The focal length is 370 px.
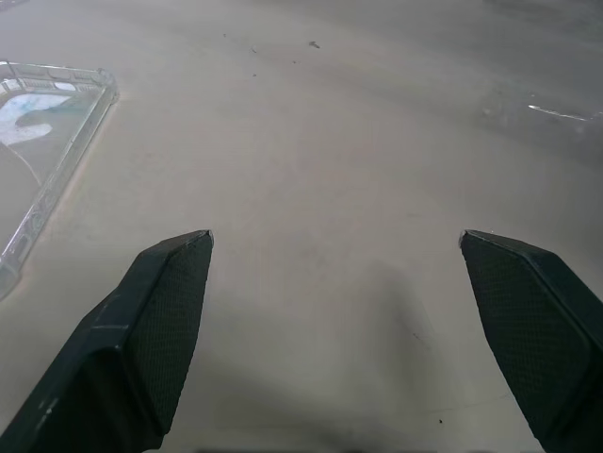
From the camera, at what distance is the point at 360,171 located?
16.4 cm

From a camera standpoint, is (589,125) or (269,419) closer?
(269,419)

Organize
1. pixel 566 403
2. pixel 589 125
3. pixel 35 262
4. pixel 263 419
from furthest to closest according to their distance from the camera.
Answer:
pixel 589 125 → pixel 35 262 → pixel 263 419 → pixel 566 403

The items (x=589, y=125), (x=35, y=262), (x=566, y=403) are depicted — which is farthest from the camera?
(x=589, y=125)

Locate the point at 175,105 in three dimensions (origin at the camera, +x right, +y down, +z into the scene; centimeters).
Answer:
(-6.3, -6.2, 18.6)

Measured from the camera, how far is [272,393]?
0.344ft

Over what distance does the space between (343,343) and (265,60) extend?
168 millimetres

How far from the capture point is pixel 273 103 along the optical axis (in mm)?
191

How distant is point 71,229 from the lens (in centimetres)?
14.1

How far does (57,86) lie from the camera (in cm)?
18.8

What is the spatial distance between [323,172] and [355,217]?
2.8 centimetres

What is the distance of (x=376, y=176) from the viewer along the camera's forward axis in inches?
6.36

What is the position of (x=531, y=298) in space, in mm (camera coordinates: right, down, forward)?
(44, 13, 69)

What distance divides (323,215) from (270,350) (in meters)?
0.06

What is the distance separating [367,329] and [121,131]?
143mm

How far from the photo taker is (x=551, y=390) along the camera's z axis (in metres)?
0.07

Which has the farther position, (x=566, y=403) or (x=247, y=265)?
(x=247, y=265)

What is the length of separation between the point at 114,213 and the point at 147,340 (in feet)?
0.33

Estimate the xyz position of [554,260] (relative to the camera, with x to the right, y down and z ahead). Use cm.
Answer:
(5.0, 0.6, 7.2)

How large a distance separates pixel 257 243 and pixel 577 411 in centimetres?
10.2

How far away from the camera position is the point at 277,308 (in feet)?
0.40

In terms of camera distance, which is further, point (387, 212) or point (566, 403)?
point (387, 212)

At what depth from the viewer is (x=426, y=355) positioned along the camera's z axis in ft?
0.37
